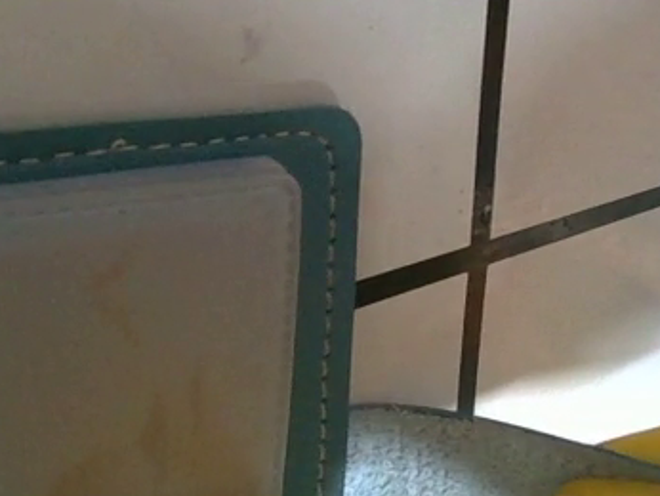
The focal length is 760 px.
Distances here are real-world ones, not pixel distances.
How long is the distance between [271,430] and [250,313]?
0.054 ft

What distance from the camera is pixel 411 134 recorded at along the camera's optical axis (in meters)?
0.093

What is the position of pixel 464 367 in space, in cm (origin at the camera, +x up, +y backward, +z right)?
(-1.8, -11.5, 2.1)

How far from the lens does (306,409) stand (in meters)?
0.093

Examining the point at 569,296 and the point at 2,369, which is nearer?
the point at 2,369

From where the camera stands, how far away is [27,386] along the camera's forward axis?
70 millimetres

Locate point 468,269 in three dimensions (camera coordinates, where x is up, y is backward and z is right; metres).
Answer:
(-0.003, -0.108, 0.020)

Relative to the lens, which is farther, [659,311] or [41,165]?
[659,311]

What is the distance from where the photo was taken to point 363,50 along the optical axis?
0.280ft

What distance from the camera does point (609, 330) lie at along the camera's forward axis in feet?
0.447

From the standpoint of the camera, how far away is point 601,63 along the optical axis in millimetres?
111

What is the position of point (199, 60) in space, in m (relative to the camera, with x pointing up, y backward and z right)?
(0.018, -0.075, -0.013)

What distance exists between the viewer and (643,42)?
4.52 inches

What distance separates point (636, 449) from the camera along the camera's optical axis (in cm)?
10.6

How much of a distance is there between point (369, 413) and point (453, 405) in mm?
18

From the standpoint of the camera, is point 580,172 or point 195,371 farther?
point 580,172

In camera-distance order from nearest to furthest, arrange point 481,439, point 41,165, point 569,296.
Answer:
point 41,165, point 481,439, point 569,296

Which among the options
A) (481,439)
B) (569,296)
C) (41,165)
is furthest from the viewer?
(569,296)

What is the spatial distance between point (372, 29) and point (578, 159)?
0.150ft

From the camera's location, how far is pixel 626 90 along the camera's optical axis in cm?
11.6

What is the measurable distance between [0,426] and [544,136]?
80 millimetres

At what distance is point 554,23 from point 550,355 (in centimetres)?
5.5
